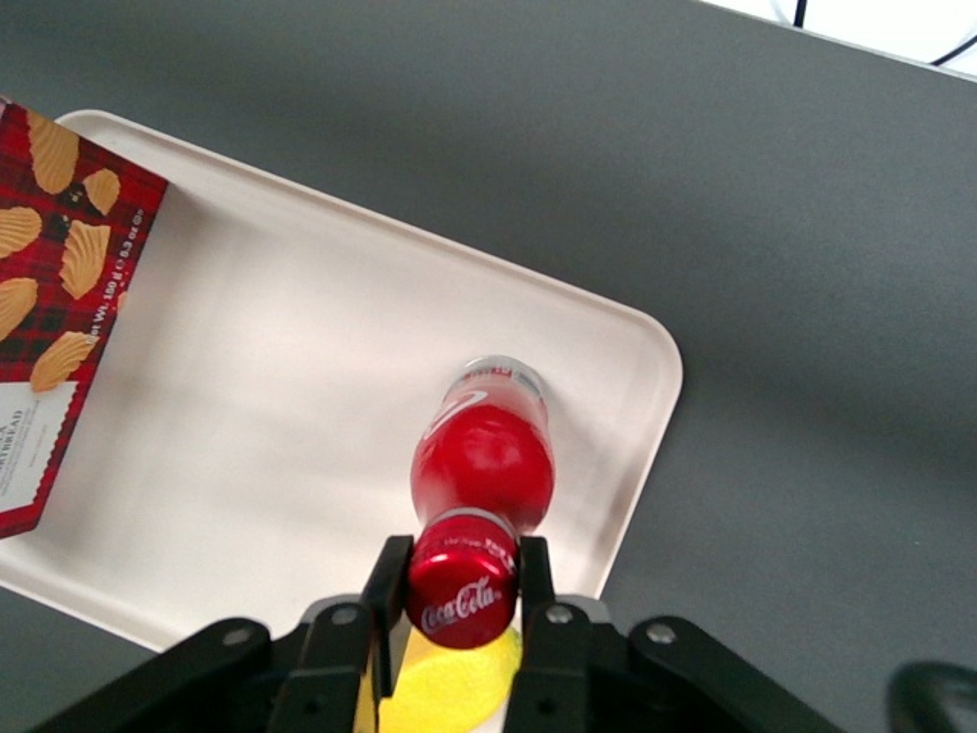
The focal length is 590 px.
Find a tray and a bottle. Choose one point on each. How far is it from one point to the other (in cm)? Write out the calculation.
Tray: pixel (296, 329), depth ~ 32.8 cm
Bottle: pixel (483, 457), depth ~ 18.5 cm
Gap across the image ~ 11.8 cm
Depth gap = 32.8 - 18.5 = 14.3 cm
Straight-line distance = sqrt(gap across the image**2 + depth gap**2) = sqrt(11.8**2 + 14.3**2) = 18.5 cm
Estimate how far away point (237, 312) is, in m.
0.330
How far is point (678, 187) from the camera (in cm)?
31.6
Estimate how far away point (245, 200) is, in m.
0.330
